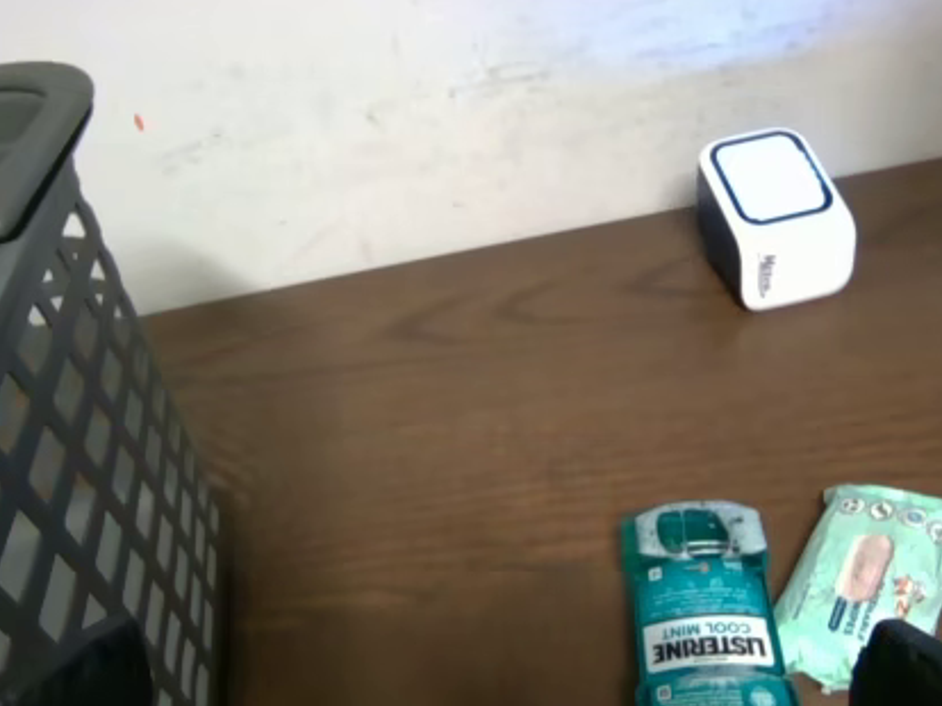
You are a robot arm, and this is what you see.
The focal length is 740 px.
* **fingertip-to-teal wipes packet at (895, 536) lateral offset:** 203 mm to the right
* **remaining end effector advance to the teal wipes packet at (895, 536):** 234 mm
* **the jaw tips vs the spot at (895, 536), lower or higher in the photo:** lower
